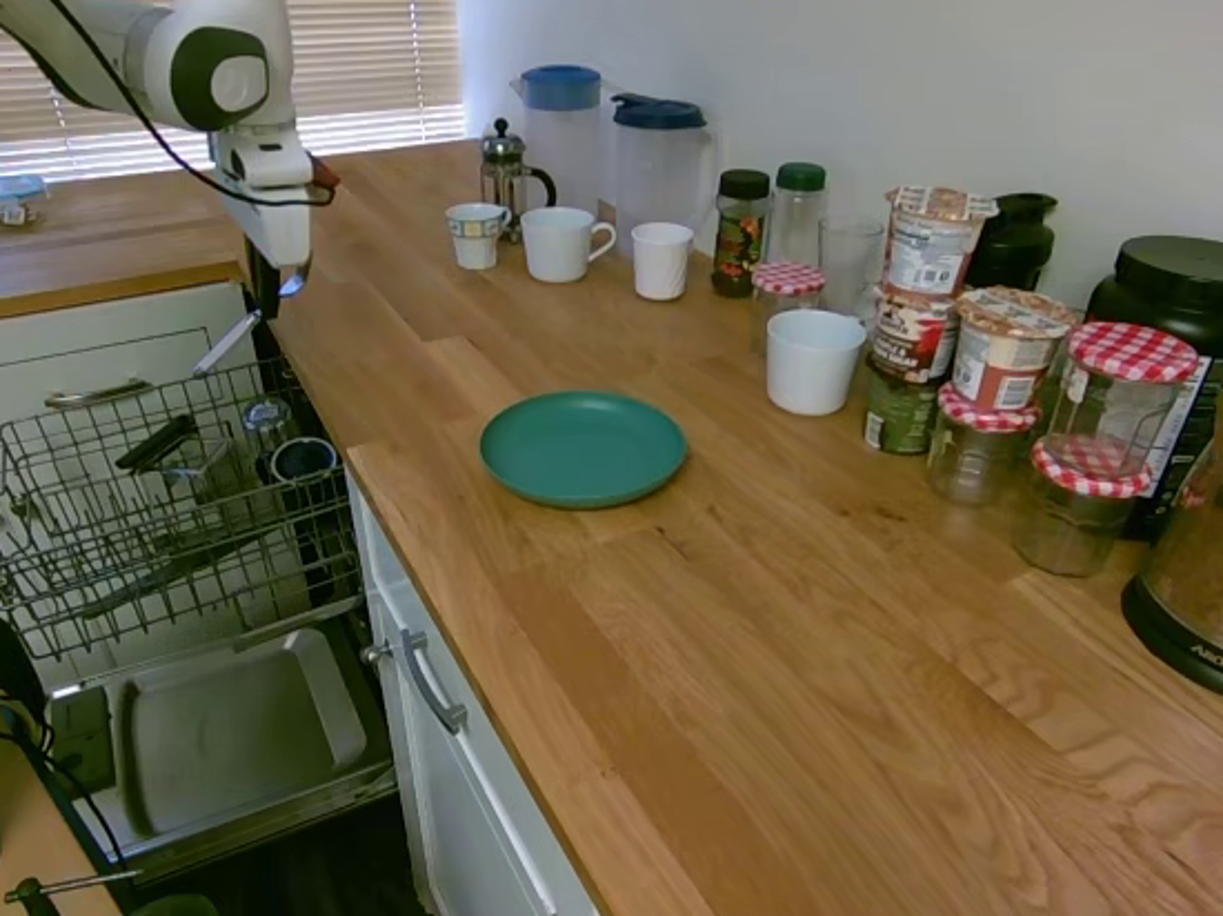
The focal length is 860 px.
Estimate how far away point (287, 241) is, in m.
0.844
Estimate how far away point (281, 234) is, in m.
0.838
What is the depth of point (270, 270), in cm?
93.5
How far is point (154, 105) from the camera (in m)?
0.728
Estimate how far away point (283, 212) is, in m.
0.830
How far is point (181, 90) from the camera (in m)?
0.713
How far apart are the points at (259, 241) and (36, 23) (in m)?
0.246
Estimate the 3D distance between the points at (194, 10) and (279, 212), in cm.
17.8
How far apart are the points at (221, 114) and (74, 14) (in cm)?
13.8
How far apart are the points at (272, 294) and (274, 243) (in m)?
0.131
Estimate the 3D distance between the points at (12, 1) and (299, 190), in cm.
25.6
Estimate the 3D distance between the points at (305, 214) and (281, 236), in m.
0.032
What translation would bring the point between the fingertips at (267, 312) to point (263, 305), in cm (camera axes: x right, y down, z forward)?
0.2, -0.4, -1.9
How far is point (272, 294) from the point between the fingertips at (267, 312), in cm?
3.1
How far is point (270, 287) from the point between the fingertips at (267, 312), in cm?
4.0
